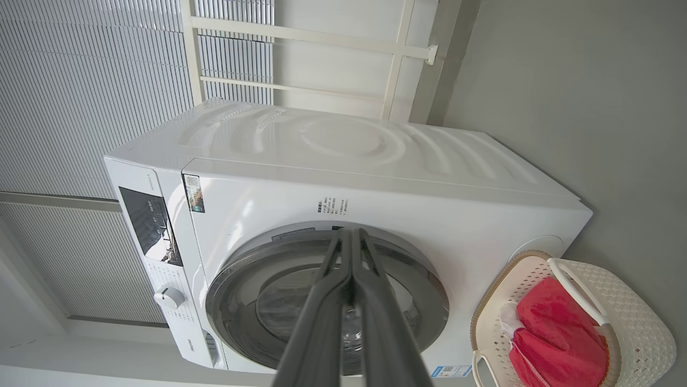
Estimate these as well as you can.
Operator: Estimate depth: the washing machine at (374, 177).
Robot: 429 millimeters
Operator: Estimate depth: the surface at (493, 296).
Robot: 501 millimeters
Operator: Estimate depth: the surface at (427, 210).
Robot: 413 millimeters
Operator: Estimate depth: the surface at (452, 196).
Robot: 406 millimeters
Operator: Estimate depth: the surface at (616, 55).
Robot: 419 millimeters
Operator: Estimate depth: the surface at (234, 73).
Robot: 1114 millimeters
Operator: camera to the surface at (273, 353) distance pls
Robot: 583 millimeters
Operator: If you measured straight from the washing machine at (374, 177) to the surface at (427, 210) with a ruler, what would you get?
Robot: 98 millimeters
